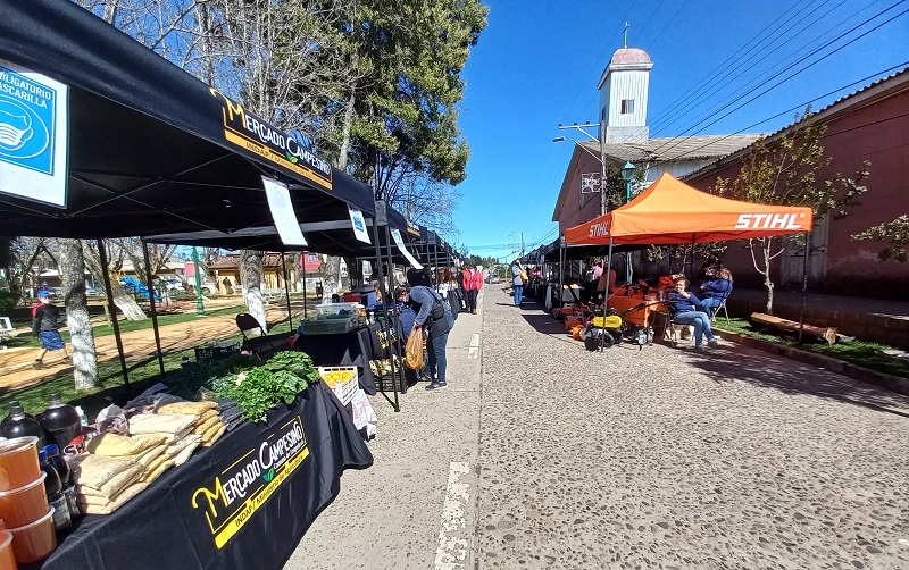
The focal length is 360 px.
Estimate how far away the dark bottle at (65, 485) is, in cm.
140.0
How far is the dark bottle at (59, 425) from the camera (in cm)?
182.6
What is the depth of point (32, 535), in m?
1.16
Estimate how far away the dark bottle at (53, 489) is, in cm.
131.9
